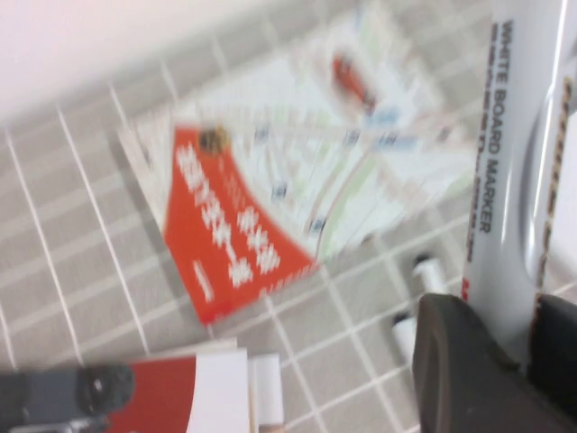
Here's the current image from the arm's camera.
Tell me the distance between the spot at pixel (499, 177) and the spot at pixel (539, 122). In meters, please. 0.012
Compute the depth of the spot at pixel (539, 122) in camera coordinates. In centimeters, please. 9.4
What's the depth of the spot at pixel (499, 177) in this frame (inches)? 3.9
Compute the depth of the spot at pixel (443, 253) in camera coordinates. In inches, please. 16.4
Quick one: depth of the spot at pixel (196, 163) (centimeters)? 43.9
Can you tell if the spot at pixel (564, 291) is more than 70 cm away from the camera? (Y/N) N
